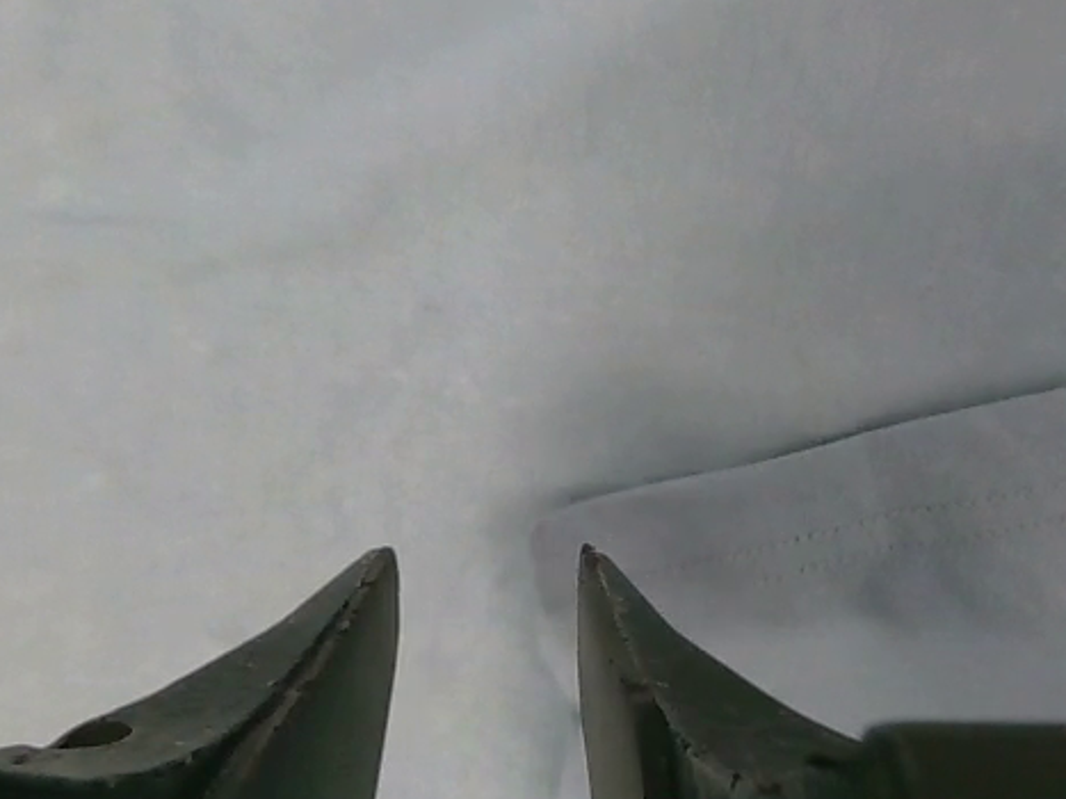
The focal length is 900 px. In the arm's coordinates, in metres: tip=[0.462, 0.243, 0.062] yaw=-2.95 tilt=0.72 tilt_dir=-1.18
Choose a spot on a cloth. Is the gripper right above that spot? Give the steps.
Cloth: pixel (1016, 558)
Where the gripper would land: (529, 515)
Gap right in the picture ≈ 0.099 m
Gap up in the picture ≈ -0.006 m
Picture right, in the arm's axes = (cos(yaw), sin(yaw)) = (cos(-2.95), sin(-2.95)) = (-0.982, -0.190)
Picture up, in the arm's axes = (-sin(yaw), cos(yaw)) = (0.190, -0.982)
Move = gap right * picture right + gap up * picture up = 0.099 * (-0.982, -0.190) + (-0.006) * (0.190, -0.982) = (-0.098, -0.013) m
New position = tip + move = (0.462, 0.243) + (-0.098, -0.013) = (0.364, 0.230) m
Distance to move = sqrt((-0.098)^2 + (-0.013)^2) = 0.099 m
Lined up (within 0.02 m)? 0.099 >= 0.02, so no
